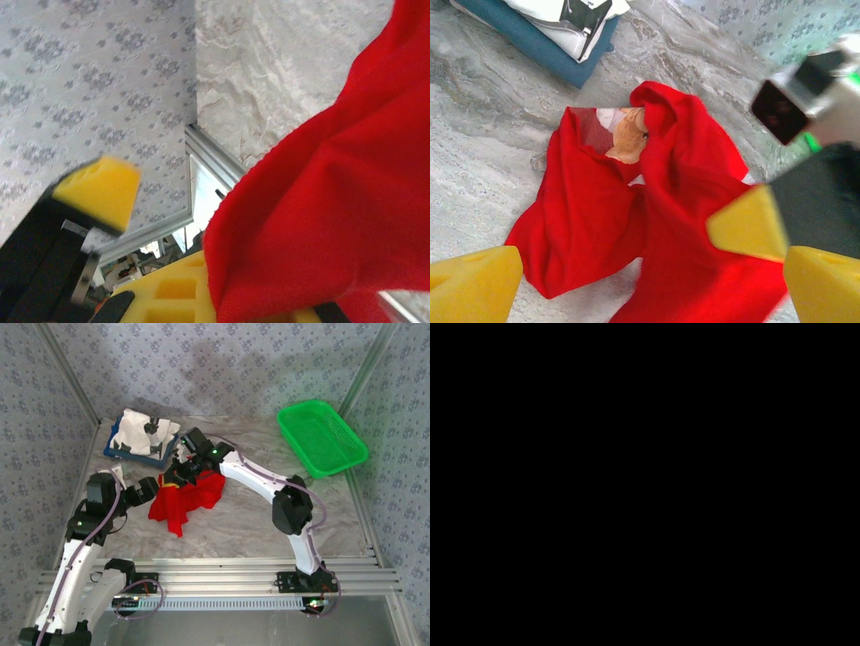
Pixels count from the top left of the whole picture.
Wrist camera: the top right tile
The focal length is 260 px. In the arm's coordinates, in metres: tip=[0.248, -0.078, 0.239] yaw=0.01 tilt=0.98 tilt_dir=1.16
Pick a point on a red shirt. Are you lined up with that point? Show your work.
Red shirt: pixel (598, 222)
Where the gripper would land if lowered vertically: (545, 270)
Error right in the picture ≈ 0.047 m
Error up in the picture ≈ 0.049 m
Picture right, in the arm's axes = (cos(yaw), sin(yaw)) = (cos(0.01), sin(0.01)) = (1.000, 0.010)
Picture up, in the arm's axes = (-sin(yaw), cos(yaw)) = (-0.010, 1.000)
Move = error right × picture right + error up × picture up = 0.047 × (1.000, 0.010) + 0.049 × (-0.010, 1.000) = (0.047, 0.049) m
Target = tip + move = (0.248, -0.078) + (0.047, 0.049) = (0.295, -0.029) m
Length of the move = √(0.047² + 0.049²) = 0.068 m
Lined up (within 0.02 m)? 0.068 ≥ 0.02, so no
